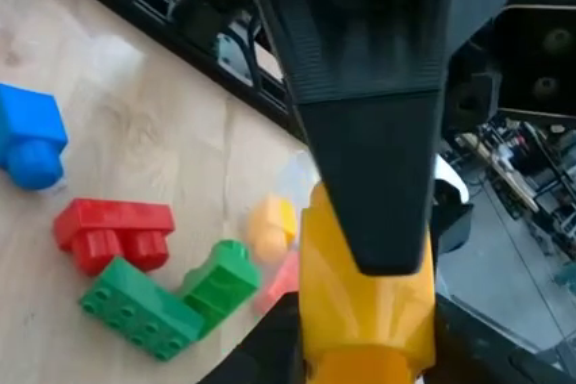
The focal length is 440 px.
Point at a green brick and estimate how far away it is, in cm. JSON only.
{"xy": [125, 300], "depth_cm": 23.9}
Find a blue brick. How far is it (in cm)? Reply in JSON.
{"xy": [23, 125], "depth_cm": 24.7}
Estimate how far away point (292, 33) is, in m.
0.076
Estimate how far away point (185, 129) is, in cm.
41.2
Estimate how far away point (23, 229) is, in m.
0.248
